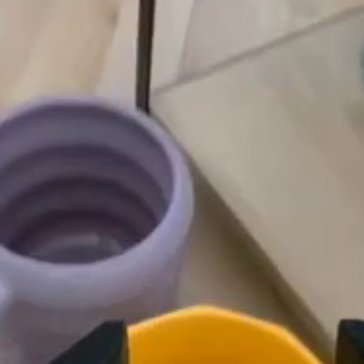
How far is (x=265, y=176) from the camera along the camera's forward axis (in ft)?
1.00

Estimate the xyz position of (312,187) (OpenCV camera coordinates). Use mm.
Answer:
(63, 3, 305)

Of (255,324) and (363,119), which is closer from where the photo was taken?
(255,324)

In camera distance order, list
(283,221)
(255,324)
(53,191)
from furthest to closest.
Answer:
1. (283,221)
2. (53,191)
3. (255,324)

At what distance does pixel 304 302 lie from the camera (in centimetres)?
26.9

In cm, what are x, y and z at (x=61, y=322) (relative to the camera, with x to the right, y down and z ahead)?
(-4.1, 4.8, 21.0)

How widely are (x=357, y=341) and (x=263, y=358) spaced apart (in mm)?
121

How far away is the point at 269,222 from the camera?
291 millimetres

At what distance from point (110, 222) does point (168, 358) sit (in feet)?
0.25

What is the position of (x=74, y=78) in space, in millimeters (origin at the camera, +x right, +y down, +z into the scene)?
(-66, -62, 392)

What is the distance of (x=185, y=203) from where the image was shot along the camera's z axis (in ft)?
0.72

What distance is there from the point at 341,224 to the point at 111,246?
0.11 metres

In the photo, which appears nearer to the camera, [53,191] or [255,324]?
[255,324]

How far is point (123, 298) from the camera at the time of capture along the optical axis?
206 millimetres

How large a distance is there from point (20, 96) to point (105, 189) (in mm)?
146

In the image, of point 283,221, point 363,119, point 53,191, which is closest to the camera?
point 53,191

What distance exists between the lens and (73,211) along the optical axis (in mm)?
267

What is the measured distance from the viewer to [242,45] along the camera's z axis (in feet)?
1.39

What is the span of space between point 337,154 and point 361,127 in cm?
2.4

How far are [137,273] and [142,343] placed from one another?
0.02 metres

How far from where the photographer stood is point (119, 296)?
0.20 metres

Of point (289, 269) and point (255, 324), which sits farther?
point (289, 269)

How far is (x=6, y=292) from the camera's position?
7.79 inches
